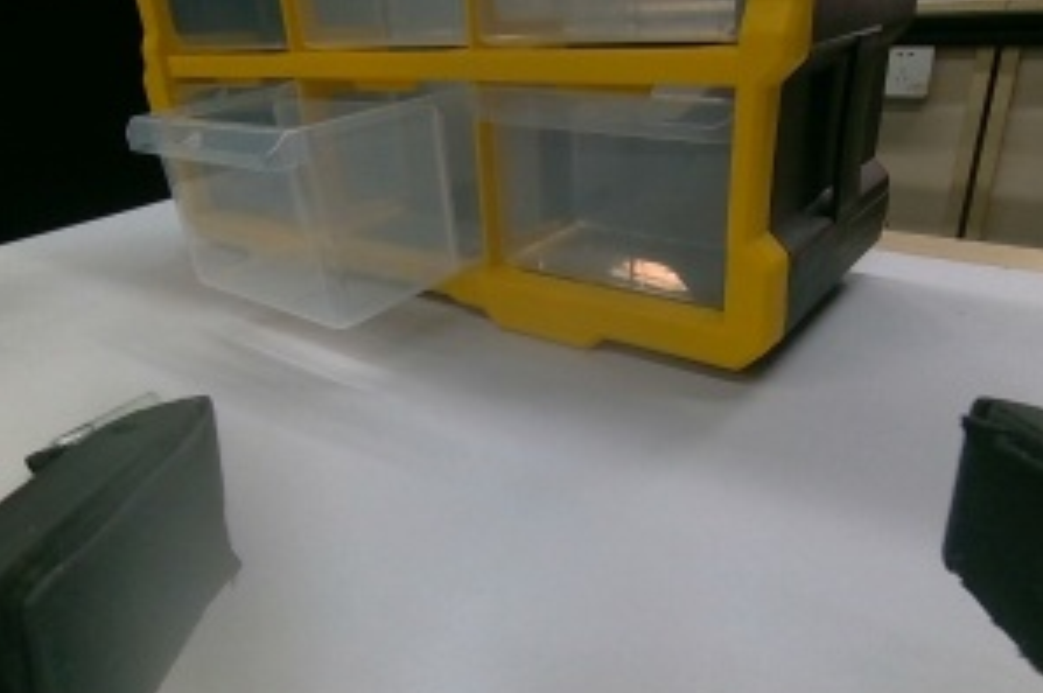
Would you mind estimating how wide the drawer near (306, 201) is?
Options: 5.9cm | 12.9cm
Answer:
12.9cm
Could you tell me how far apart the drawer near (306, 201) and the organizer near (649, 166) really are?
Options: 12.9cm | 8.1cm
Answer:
12.9cm
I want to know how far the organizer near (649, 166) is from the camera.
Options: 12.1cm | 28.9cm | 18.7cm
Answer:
28.9cm
